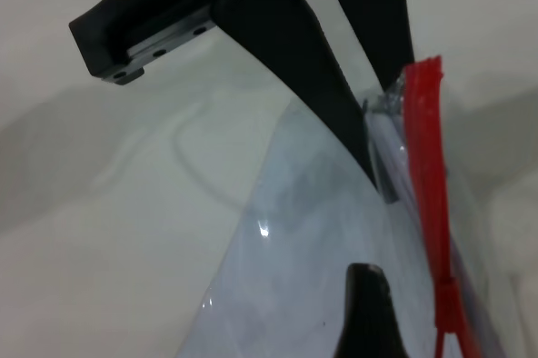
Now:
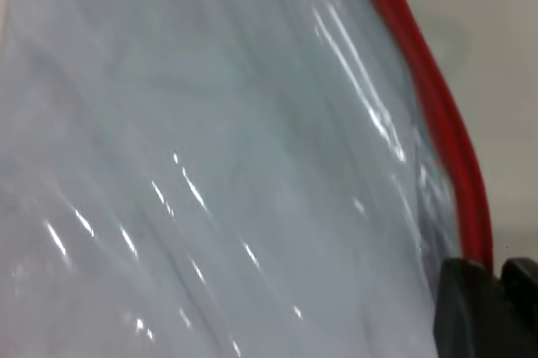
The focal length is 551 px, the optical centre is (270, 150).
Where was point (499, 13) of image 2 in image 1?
out of view
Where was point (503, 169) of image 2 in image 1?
out of view
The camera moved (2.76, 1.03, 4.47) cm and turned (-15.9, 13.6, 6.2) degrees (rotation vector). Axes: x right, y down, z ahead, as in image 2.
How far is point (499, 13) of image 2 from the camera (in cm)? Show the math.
In image 1: out of view, so can't triangulate
Depth by eye ≈ 21.6 cm
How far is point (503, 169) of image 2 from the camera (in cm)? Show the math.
In image 1: out of view, so can't triangulate
Depth by eye ≈ 20.5 cm
